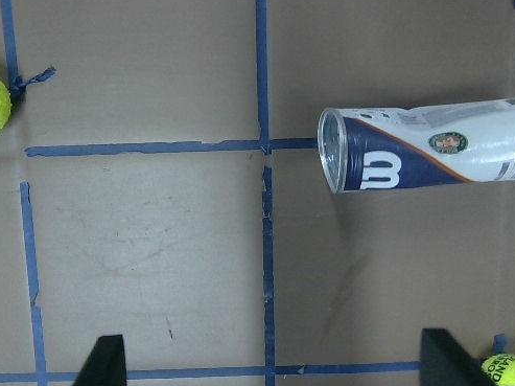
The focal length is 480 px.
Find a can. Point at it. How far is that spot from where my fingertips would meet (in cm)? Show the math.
Where the fingertips would meet: at (269, 344), depth ≈ 16.0 cm
Can: at (373, 149), depth ≈ 39.0 cm
Forward = object depth - fingertip depth = 39.0 - 16.0 = 23.0 cm
Right of the fingertips ≈ 10.1 cm
Down from the fingertips ≈ -7.4 cm
Straight-line distance = sqrt(forward^2 + right^2 + down^2) = sqrt(23.0^2 + 10.1^2 + (-7.4)^2) = 26.2 cm
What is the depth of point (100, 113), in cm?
46.8
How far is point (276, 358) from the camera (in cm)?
50.6
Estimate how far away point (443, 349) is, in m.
0.130
